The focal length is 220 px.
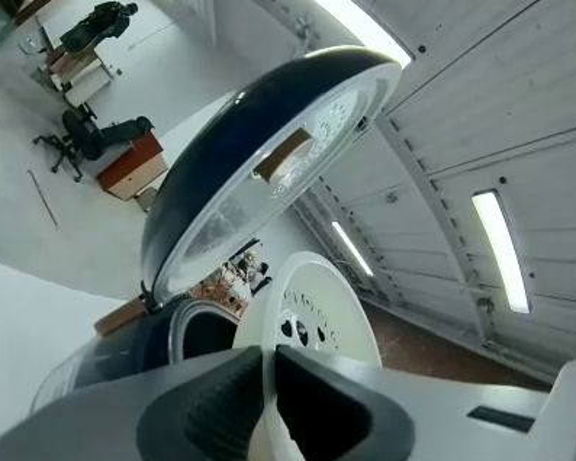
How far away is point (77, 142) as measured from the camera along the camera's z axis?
1.60 m

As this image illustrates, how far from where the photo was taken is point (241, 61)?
9.551 feet

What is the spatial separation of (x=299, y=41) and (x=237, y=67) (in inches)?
63.10

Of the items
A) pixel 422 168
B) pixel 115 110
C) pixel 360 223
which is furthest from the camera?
pixel 360 223

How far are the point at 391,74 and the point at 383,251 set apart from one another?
3.96 metres

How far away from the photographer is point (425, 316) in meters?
3.48

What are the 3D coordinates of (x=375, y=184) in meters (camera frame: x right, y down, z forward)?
(1.155, -0.608, 2.816)

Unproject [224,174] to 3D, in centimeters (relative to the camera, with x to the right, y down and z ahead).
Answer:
(-2.3, -2.1, 7.8)

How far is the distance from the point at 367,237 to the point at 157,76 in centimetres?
434.2

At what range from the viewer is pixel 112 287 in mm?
1457

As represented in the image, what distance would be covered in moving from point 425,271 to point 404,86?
2.55 m

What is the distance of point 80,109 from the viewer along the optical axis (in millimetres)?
2180

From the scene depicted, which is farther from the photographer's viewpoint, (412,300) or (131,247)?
(412,300)

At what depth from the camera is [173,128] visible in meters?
2.66

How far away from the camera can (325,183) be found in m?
3.84

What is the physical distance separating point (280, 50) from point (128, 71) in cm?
235.8

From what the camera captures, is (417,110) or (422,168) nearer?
(417,110)

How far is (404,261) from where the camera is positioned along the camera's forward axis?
3.35 m

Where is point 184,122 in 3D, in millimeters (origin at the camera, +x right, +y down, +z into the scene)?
(-1434, -1568, 2746)

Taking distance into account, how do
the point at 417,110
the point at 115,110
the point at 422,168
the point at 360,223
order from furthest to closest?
the point at 360,223 → the point at 115,110 → the point at 422,168 → the point at 417,110

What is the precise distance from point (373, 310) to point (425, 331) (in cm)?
140.3

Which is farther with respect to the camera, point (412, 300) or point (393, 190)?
point (412, 300)

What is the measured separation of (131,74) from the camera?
2.46 metres
